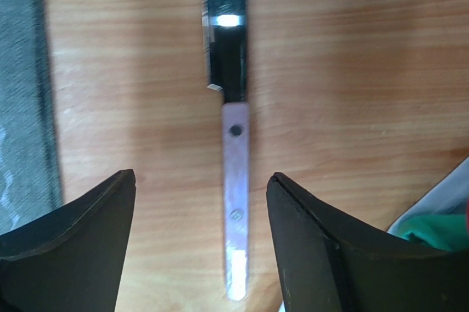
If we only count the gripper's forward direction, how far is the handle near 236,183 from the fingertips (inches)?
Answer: The fingertips would draw even with the handle near 236,183 after a forward move of 0.5 inches.
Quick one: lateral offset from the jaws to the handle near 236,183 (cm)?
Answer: The left/right gap between the gripper fingers and the handle near 236,183 measures 1.8 centimetres right.
